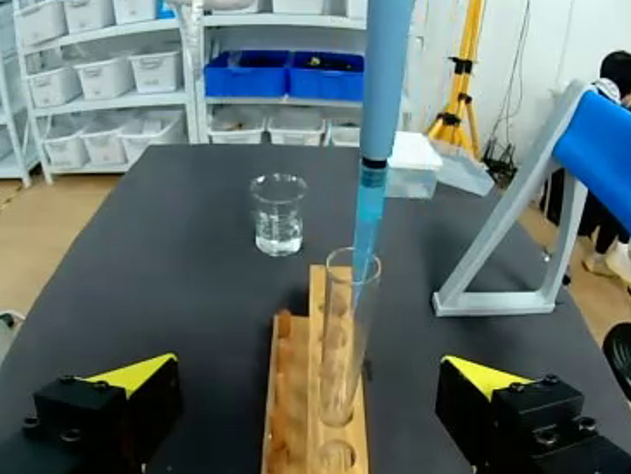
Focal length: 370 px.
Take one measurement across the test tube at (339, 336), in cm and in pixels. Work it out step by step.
Real size ~ 1.8 cm
Opposite edges: (323, 335), (366, 339)
Size in the image = sqrt((366 - 323)**2 + (339 - 335)**2) = 43 px
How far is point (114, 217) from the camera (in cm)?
49.6
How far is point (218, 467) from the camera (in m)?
0.238
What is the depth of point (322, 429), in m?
0.193
